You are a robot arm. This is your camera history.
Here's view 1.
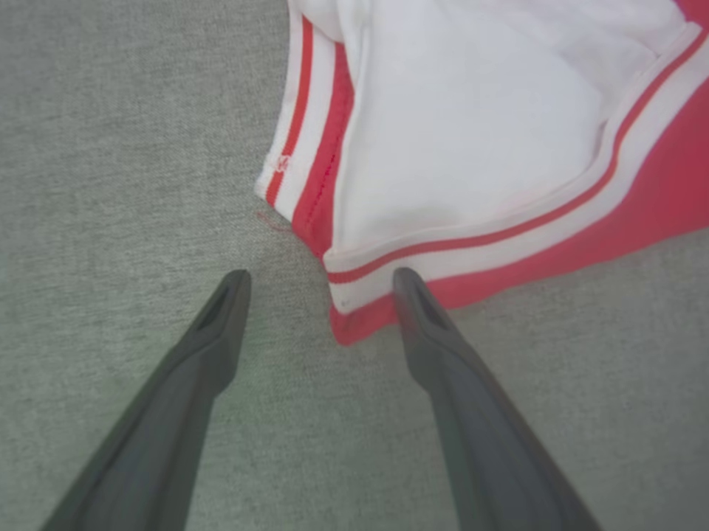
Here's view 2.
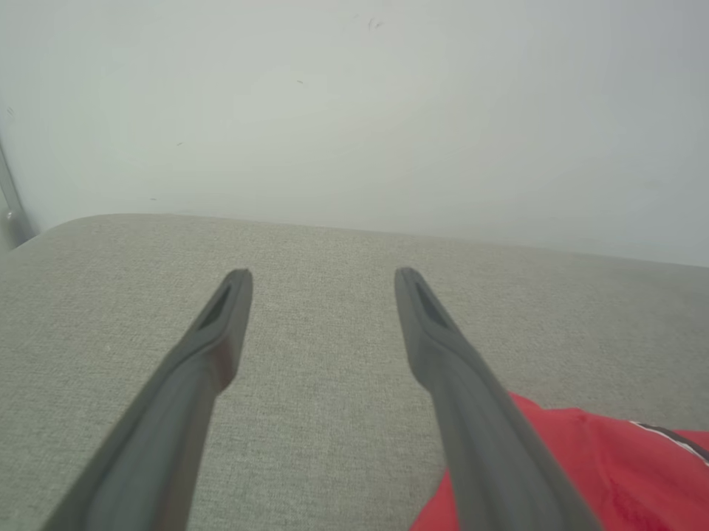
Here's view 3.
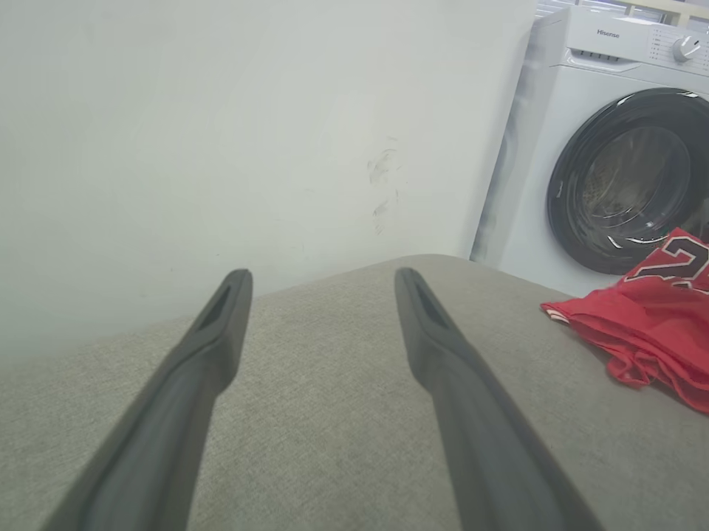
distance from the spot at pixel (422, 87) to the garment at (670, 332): 61 cm
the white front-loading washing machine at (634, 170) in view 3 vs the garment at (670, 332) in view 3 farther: The white front-loading washing machine
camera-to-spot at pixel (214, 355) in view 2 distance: 8 cm
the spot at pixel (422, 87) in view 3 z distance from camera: 74 cm
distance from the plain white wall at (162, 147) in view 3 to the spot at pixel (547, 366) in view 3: 47 cm
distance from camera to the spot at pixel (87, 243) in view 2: 39 cm
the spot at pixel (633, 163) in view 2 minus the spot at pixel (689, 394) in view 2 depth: 36 cm
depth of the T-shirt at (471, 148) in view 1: 12 cm
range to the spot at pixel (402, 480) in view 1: 12 cm
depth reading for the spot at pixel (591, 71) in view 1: 13 cm
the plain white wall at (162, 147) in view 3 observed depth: 42 cm
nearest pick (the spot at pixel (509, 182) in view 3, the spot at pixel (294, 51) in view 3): The spot at pixel (294, 51) in view 3
